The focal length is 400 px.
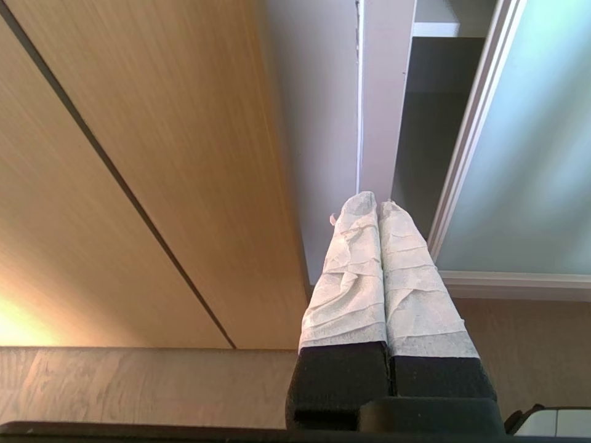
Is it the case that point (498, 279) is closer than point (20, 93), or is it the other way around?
point (20, 93)

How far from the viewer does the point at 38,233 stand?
452 millimetres

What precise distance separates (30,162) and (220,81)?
0.195 m

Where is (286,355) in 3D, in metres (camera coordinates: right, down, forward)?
(-0.016, 0.260, 0.779)

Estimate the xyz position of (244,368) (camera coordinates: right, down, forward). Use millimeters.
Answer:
(-94, 278, 768)

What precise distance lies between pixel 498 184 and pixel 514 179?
23mm

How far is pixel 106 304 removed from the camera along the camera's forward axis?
1.935 feet

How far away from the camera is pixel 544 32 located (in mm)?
379

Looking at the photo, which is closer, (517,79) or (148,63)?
(148,63)

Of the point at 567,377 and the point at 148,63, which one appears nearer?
the point at 148,63

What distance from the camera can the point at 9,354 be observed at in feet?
2.708

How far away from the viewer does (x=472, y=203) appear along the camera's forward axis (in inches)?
23.92

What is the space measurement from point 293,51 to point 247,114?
0.118 metres

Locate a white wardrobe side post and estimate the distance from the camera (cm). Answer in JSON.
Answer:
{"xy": [381, 111], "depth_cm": 45.4}

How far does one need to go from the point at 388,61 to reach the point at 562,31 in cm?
17.5

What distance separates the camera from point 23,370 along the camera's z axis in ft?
2.651

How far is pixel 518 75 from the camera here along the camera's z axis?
420 millimetres

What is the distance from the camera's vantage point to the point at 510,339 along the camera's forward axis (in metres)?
0.767
